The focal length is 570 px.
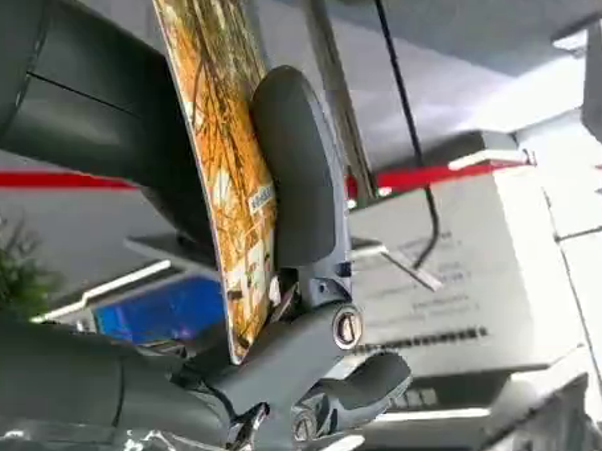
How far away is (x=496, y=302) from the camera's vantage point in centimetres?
526.3

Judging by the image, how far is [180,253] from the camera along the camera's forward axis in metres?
1.060

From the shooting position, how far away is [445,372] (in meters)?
5.536

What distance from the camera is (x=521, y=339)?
515.3 centimetres

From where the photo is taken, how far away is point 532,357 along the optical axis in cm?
511.2

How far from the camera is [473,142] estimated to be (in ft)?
18.290

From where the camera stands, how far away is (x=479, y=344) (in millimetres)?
5358

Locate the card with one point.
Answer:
(217,110)

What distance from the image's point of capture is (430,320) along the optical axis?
558.1cm
